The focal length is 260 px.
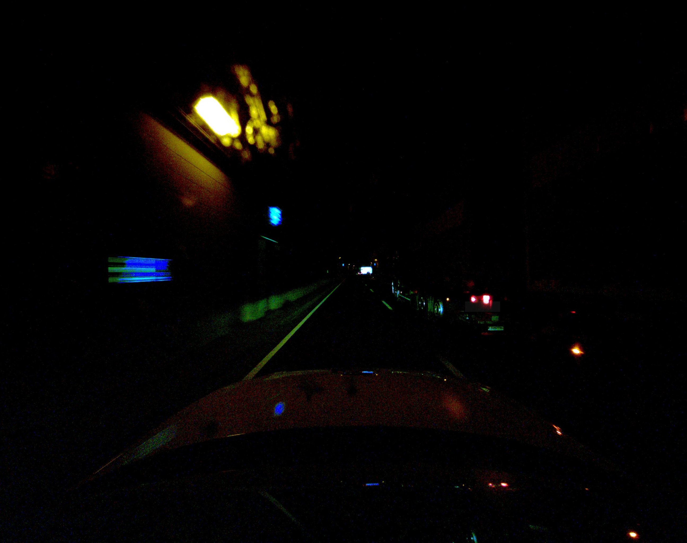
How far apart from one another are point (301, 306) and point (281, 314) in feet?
6.03

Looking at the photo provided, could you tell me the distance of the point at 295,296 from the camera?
12.2m

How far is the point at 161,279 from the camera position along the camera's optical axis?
3715 mm

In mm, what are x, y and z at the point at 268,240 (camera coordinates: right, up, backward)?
(-2642, 960, -8503)

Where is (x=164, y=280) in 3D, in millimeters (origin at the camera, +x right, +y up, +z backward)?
(-2676, -152, -3744)

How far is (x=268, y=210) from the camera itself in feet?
28.0

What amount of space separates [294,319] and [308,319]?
0.46m

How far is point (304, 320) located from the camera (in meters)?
8.07

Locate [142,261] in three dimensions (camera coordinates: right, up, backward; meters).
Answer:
(-2.68, 0.11, -3.35)

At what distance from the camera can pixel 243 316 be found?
6.41 metres

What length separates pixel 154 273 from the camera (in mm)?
3580

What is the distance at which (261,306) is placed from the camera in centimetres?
778

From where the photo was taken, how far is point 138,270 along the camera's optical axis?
3.30 meters

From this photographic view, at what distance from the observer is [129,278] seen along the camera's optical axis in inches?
124

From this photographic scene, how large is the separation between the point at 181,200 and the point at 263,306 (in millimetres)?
4304
